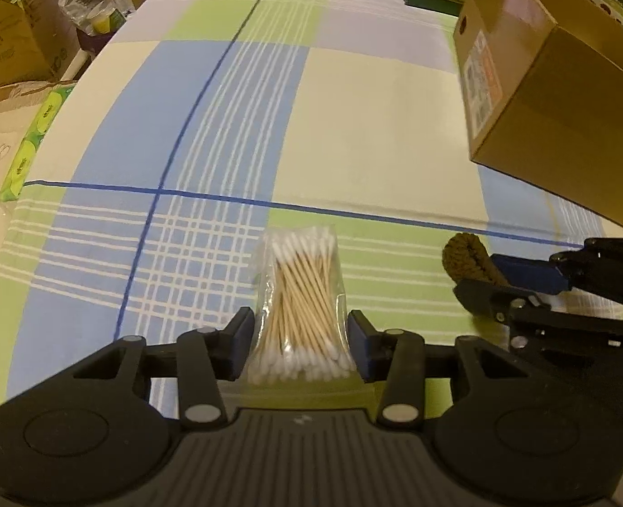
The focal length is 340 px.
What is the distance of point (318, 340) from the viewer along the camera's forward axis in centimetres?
13.4

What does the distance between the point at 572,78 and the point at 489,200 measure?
107 millimetres

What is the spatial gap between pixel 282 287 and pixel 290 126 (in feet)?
0.424

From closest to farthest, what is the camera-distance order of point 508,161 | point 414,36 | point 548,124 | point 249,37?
point 548,124 → point 508,161 → point 249,37 → point 414,36

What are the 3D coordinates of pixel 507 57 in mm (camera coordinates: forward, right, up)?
(170, 134, 129)

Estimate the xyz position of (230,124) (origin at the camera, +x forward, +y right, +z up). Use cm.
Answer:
(21.8, -5.6, 8.9)

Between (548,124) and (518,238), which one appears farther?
(518,238)

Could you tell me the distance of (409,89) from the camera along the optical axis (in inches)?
9.92

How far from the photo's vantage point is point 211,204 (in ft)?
0.631

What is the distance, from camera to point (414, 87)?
25.4 cm

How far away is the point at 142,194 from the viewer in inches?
7.49

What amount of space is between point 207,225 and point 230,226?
0.046 ft

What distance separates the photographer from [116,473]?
0.041m

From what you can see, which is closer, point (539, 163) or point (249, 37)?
point (539, 163)

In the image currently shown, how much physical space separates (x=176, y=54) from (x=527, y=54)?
276 mm

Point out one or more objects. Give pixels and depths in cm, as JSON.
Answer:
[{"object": "checked cloth", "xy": [357, 128], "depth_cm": 22.7}]

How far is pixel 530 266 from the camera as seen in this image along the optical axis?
0.174 m

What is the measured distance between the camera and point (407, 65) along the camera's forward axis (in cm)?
26.7
